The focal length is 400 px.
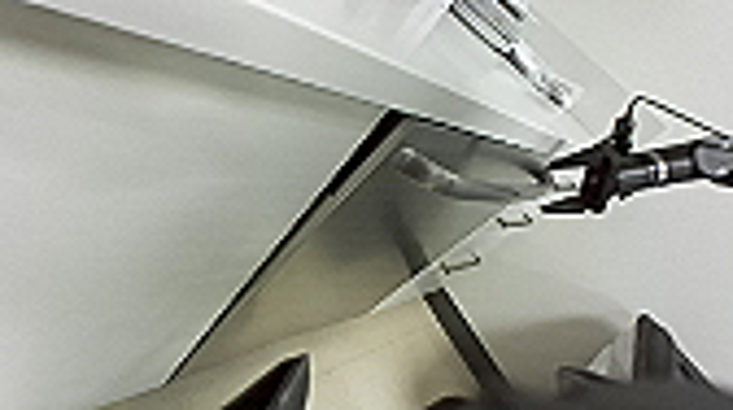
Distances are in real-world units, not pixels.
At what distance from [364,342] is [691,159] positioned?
1.011 meters

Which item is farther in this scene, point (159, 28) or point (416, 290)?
point (416, 290)

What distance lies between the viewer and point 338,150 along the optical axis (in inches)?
16.01

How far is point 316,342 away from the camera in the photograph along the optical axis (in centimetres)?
119.6

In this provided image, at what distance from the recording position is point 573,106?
50.56 inches

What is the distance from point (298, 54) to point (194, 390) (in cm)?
88.9

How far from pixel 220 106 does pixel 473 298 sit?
142.9 cm

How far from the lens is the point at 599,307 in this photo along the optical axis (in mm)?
1264

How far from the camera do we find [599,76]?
4.037 ft

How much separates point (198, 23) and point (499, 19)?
1085 mm

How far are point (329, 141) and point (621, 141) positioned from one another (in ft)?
1.712

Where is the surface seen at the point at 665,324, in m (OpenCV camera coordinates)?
(0.873, 0.354, 1.158)

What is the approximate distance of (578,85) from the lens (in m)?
1.275

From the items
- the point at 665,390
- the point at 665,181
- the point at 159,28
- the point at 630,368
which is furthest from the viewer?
the point at 630,368

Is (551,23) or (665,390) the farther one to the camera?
(551,23)

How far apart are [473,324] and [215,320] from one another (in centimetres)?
113.6

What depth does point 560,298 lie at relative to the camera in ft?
4.388

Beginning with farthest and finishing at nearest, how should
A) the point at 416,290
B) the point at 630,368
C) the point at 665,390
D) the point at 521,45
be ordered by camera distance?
1. the point at 416,290
2. the point at 521,45
3. the point at 630,368
4. the point at 665,390

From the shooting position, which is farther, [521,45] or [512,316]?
[512,316]

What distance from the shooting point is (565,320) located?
1.329 m

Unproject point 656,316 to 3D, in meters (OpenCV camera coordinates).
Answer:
(0.856, 0.332, 1.170)

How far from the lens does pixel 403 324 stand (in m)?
1.489

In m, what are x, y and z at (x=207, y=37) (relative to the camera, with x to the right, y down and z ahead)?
(-0.084, -0.088, 0.209)
